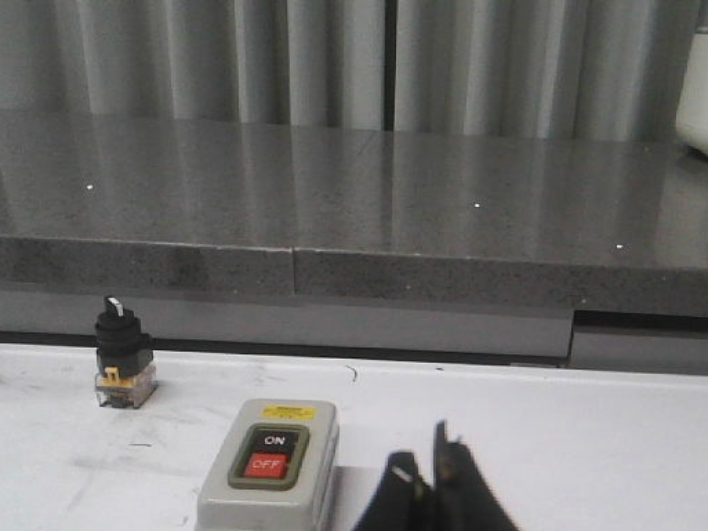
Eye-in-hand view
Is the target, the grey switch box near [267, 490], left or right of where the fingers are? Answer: Left.
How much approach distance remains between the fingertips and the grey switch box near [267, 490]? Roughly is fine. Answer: Around 18 cm.
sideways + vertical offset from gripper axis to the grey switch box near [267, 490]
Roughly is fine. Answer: Left 8 cm / down 12 cm.
